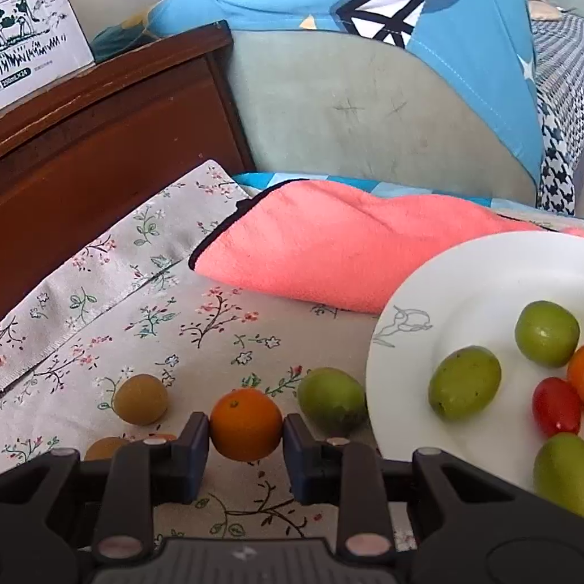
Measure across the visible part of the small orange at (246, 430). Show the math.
Real span ≈ 2.5 cm
Endpoints: (246, 388), (246, 461)
Span in pixels = 461 - 388 = 73 px
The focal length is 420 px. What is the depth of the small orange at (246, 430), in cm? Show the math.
Depth = focal length * real span / span in pixels = 420 * 2.5 / 73 = 14.4 cm
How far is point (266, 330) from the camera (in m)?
0.256
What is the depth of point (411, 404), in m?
0.171
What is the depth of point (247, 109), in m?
0.438
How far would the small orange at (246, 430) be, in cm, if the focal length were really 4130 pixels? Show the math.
Depth = focal length * real span / span in pixels = 4130 * 2.5 / 73 = 141.4 cm
